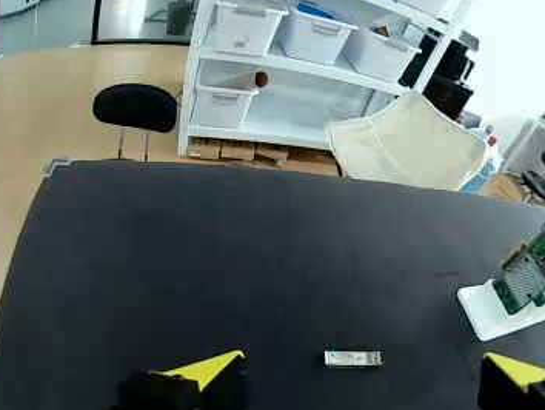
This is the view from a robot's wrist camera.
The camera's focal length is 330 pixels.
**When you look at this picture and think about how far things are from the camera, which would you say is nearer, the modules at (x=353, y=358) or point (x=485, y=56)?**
Going with the modules at (x=353, y=358).

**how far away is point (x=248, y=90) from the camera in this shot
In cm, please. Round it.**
Point (x=248, y=90) sits about 144 cm away.

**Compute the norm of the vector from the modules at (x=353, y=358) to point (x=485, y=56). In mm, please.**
Straight line: 2526 mm.

